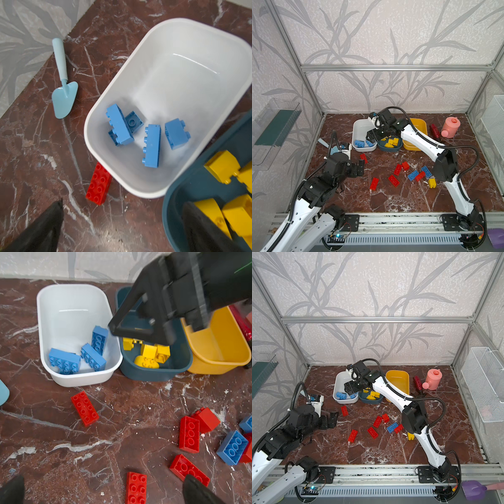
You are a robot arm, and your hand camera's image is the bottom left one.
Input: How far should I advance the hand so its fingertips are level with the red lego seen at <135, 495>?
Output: 109 mm
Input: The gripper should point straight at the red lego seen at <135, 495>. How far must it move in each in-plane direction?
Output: right: 57 mm / down: 179 mm
